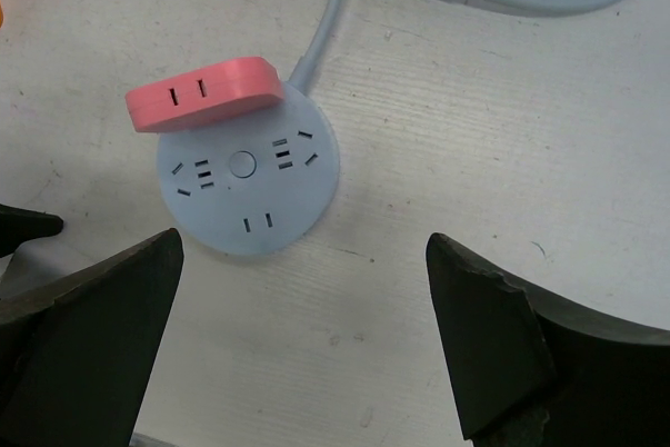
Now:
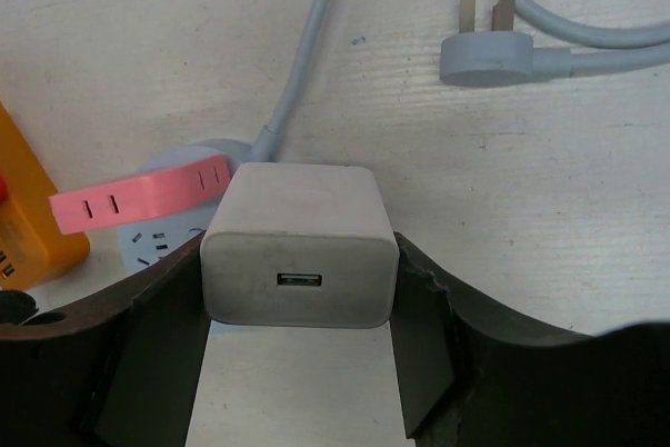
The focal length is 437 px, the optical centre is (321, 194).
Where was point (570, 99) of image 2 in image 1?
[460, 21]
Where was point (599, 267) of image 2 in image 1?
[443, 158]
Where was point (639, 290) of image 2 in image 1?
[465, 183]
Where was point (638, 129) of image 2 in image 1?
[498, 58]
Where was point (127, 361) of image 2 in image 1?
on the gripper
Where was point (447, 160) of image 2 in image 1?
[358, 39]
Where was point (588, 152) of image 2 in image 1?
[460, 65]
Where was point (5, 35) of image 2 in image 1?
out of view
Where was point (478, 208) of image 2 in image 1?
[369, 85]
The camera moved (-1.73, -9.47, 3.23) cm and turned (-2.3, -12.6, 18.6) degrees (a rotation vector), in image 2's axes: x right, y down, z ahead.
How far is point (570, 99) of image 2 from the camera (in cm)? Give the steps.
Match in image 1: (460, 21)
Lens distortion: small
Without the rotation = (460, 21) rotated by (2.3, 12.6, -18.6) degrees = (502, -71)
Shift in y = -71 − 99 = -170 px
Pixels from centre = -71 − 194 = -265 px
Depth = (focal length × move down − pixels from centre × move ahead) ÷ shift = (437 × (-9.47) − (-265) × 3.23) ÷ (-170) = (-4138.39 − (-855.95)) ÷ (-170) = -3282.44 ÷ (-170) = 19.3 cm
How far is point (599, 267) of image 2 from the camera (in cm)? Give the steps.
Match in image 1: (443, 158)
Lens distortion: small
Without the rotation = (443, 158) rotated by (2.3, 12.6, -18.6) degrees = (531, 79)
Shift in y = 79 − 267 = -188 px
Pixels from centre = 79 − 194 = -115 px
Depth = (focal length × move down − pixels from centre × move ahead) ÷ shift = (437 × (-9.47) − (-115) × 3.23) ÷ (-188) = (-4138.39 − (-371.45)) ÷ (-188) = -3766.94 ÷ (-188) = 20.0 cm
